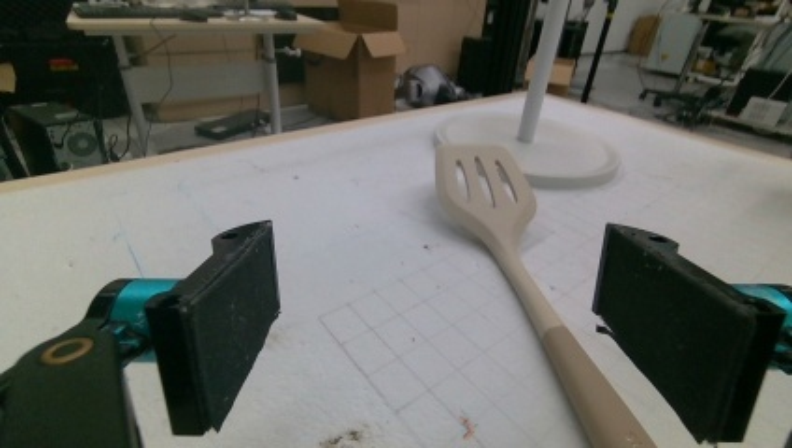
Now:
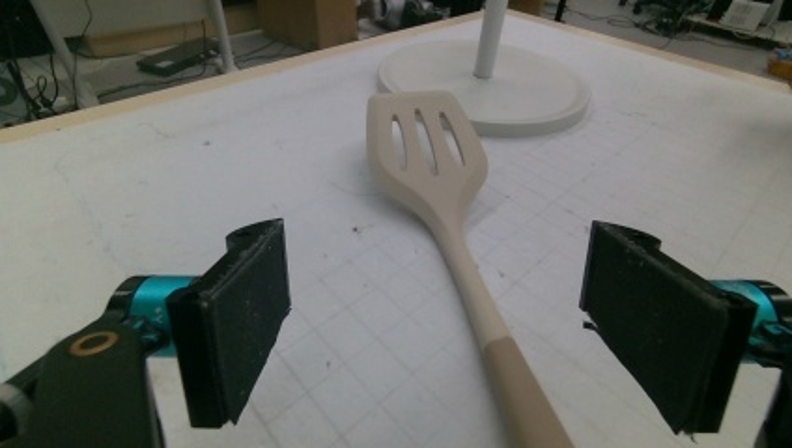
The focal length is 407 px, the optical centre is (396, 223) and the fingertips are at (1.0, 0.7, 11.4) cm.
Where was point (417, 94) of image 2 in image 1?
[476, 145]
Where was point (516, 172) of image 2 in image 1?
[559, 214]
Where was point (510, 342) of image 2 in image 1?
[566, 330]
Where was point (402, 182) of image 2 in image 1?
[466, 210]
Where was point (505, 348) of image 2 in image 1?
[562, 334]
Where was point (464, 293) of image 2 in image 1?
[522, 296]
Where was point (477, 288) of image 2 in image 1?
[533, 292]
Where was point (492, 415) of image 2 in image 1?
[553, 387]
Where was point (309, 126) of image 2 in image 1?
[378, 170]
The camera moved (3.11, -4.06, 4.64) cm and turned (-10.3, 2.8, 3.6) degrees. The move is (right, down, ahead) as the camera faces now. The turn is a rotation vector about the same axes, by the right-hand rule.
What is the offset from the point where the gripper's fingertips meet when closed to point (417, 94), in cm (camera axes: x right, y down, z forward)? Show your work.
In image 1: (476, 145)
Lens distortion: small
With the camera's turn undone = (476, 145) rotated by (10.3, -2.8, -3.6) degrees = (452, 62)
Parallax in x = 452 - 417 = 35 px
Pixels from centre = 452 - 396 = 56 px
Depth = (focal length × move right - pixels from centre × move ahead) / parallax = (407 × 3.11 - 56 × 4.64) / 35 = (1265.77 - 259.84) / 35 = 1005.93 / 35 = 28.7 cm
Right of the camera = (x - centre x) × depth / focal length = (417 - 396) × 28.7 / 407 = 1.5 cm
Down from the camera = (y - centre y) × depth / focal length = (94 - 223) × 28.7 / 407 = -9.1 cm
Offset = (right, down, depth) - fingertips = (1.5, -9.1, 28.7) - (1.0, 0.7, 11.4) = (0.5, -9.8, 17.3) cm
Between the fingers? no
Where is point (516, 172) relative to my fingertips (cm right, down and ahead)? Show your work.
In image 1: (559, 214)
Lens distortion: small
With the camera's turn undone = (559, 214) rotated by (10.3, -2.8, -3.6) degrees = (536, 131)
Parallax in y = 131 - 172 = -41 px
Pixels from centre = 131 - 223 = -92 px
Depth = (focal length × move down - pixels from centre × move ahead) / parallax = (407 × (-4.06) - (-92) × 4.64) / (-41) = (-1652.42 - (-426.88)) / (-41) = -1225.54 / (-41) = 29.9 cm
Right of the camera = (x - centre x) × depth / focal length = (516 - 396) × 29.9 / 407 = 8.8 cm
Down from the camera = (y - centre y) × depth / focal length = (172 - 223) × 29.9 / 407 = -3.7 cm
Offset = (right, down, depth) - fingertips = (8.8, -3.7, 29.9) - (1.0, 0.7, 11.4) = (7.8, -4.4, 18.5) cm
Between the fingers? no
